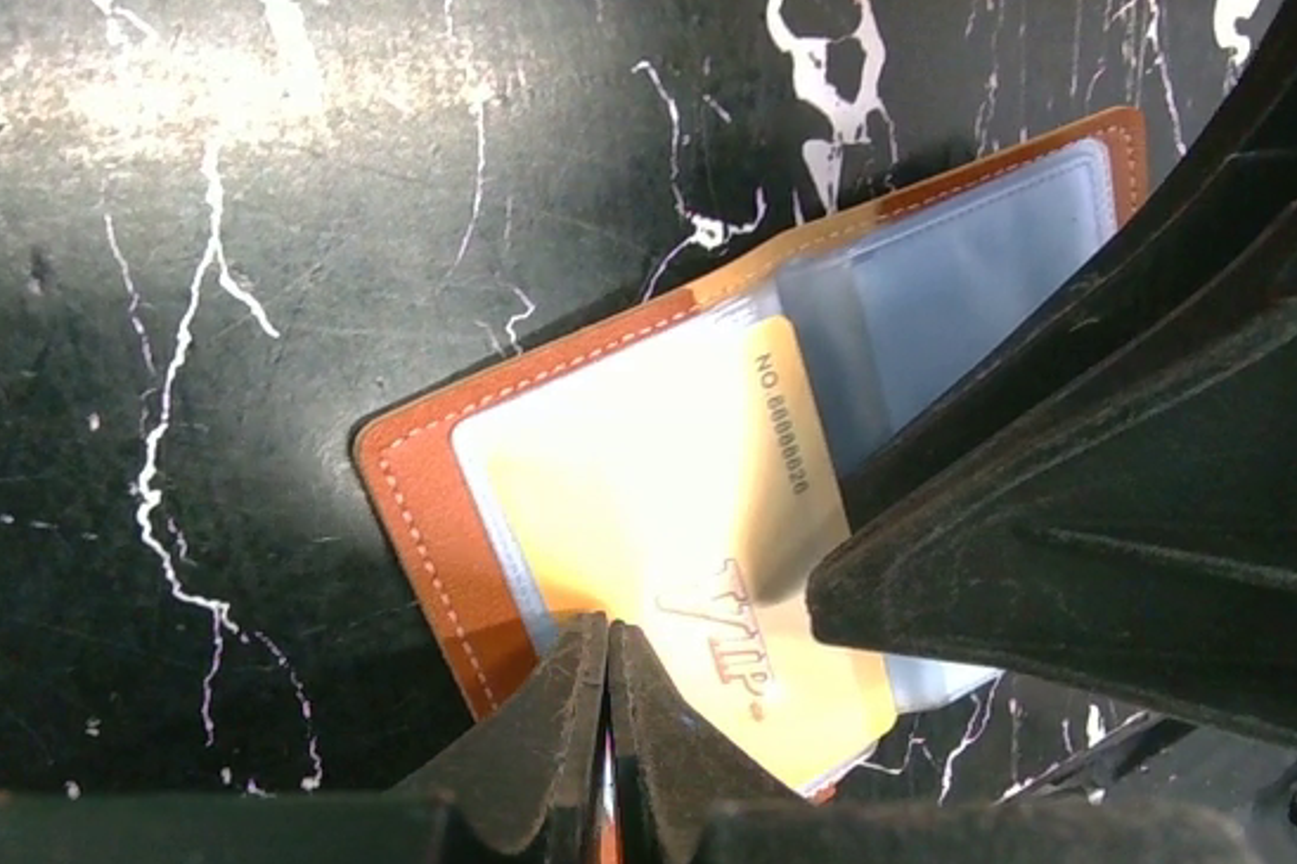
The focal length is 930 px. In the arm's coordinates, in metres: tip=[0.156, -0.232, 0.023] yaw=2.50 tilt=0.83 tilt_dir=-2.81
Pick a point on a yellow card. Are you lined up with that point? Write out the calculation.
Yellow card: at (663, 481)
Spot straight below the gripper: (575, 627)
Gap right in the image ≈ 0.010 m
Gap up in the image ≈ 0.026 m
Image right, in the arm's axes = (cos(yaw), sin(yaw)) = (cos(2.50), sin(2.50)) = (-0.801, 0.598)
Image up, in the arm's axes = (-sin(yaw), cos(yaw)) = (-0.598, -0.801)
Move = gap right · image right + gap up · image up = 0.010 · (-0.801, 0.598) + 0.026 · (-0.598, -0.801) = (-0.024, -0.015) m
Target = tip + move = (0.156, -0.232) + (-0.024, -0.015) = (0.132, -0.247) m
Length of the move = √((-0.024)² + (-0.015)²) = 0.028 m
Lined up (within 0.02 m)? 0.028 ≥ 0.02, so no
